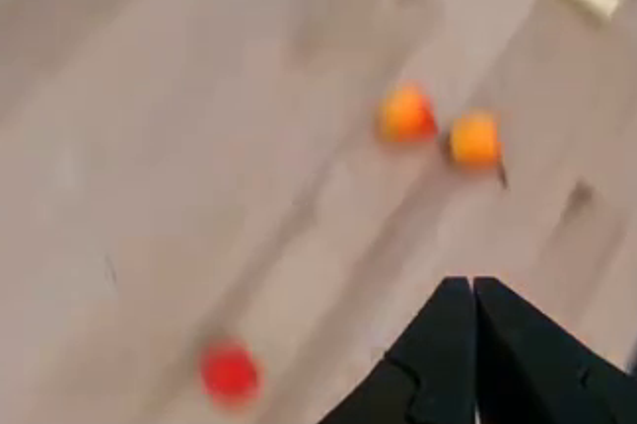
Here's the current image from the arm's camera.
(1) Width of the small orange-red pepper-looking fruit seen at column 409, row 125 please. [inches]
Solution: Around 1.2 in across.
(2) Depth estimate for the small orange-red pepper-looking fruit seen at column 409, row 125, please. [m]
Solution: The depth is 0.368 m.
